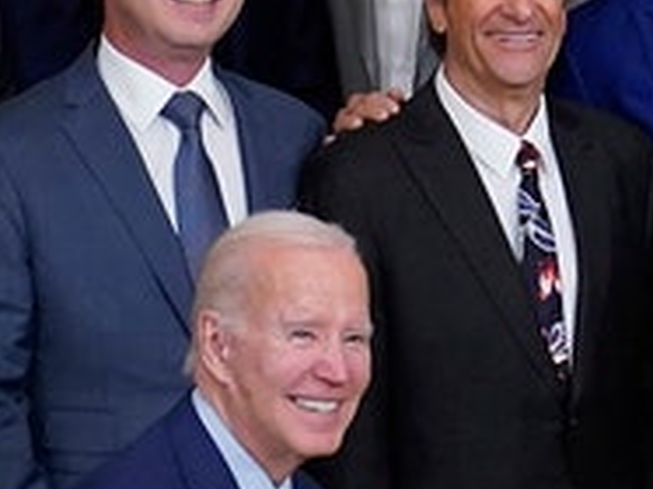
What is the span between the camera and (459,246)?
219 inches

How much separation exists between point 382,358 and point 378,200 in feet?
0.79

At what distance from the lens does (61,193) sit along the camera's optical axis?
552 cm

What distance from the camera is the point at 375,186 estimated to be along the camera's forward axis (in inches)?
219

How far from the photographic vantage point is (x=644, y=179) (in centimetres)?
575

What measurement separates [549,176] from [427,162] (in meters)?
0.21

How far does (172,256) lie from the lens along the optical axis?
218 inches

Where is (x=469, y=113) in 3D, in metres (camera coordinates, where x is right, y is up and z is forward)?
(0.22, 0.20, 5.66)

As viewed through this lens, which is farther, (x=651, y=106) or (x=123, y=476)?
(x=651, y=106)

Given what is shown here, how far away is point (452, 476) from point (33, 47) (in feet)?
3.73

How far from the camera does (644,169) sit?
5.75m

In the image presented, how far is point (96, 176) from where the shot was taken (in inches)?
218

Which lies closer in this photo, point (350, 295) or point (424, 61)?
point (350, 295)

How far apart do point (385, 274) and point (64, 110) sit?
55 cm

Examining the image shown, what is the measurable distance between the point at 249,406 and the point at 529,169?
1.04 m

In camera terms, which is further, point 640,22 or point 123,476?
point 640,22

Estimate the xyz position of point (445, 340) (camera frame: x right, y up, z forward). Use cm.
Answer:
(18, -15, 554)

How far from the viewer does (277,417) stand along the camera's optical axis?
4.73 metres

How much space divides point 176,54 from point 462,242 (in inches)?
20.9

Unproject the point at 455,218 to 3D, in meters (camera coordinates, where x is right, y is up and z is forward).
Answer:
(0.20, 0.04, 5.56)

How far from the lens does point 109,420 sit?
5502 mm
